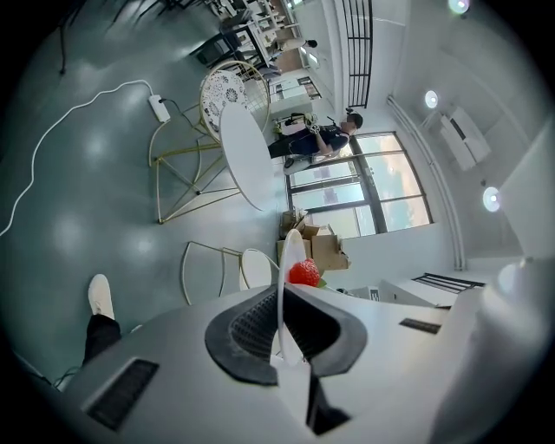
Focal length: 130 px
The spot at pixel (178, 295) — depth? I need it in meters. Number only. 0.66
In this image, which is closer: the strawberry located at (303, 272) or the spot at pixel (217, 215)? strawberry located at (303, 272)
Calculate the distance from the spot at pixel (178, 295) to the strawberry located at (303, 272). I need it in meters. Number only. 0.96
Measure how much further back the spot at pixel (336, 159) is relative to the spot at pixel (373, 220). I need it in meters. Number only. 0.65
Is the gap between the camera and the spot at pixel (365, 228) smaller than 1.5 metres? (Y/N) N.
